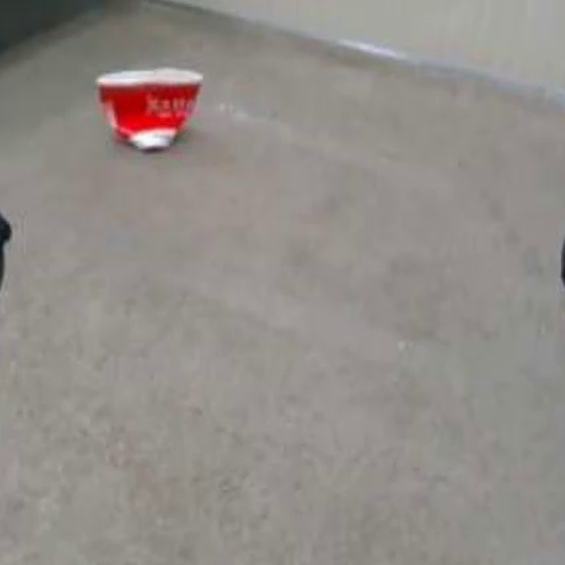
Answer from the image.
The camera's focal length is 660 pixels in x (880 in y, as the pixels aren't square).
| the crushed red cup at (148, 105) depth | 0.990m |
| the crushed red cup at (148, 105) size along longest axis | 0.138m |
